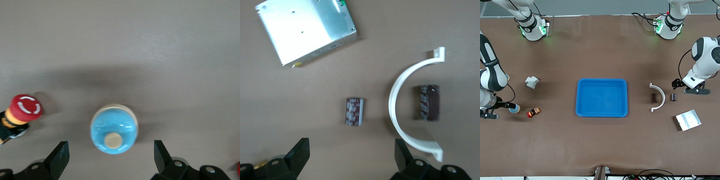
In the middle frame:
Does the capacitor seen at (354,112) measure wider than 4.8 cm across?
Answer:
no
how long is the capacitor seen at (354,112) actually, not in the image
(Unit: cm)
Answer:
Approximately 5.0 cm.
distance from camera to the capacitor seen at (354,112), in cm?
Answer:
It's about 25.1 cm away.
